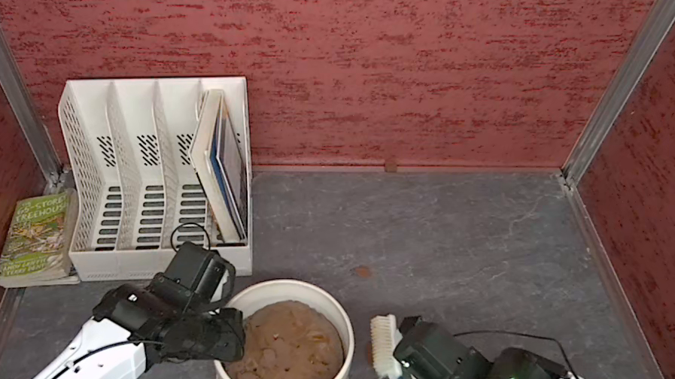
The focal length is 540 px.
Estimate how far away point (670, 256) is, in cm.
96.2
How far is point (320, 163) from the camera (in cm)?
127.2
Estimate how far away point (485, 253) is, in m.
1.094
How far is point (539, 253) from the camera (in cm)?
109.9
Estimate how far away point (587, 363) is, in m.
0.949
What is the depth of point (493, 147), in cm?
122.7
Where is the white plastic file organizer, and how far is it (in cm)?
(135, 195), 117.6 cm
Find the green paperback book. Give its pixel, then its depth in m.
(38, 250), 1.037 m
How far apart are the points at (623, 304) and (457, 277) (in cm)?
33.9
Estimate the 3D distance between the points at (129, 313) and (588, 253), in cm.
96.1
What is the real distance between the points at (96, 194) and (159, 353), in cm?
66.3
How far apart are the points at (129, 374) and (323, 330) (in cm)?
38.0
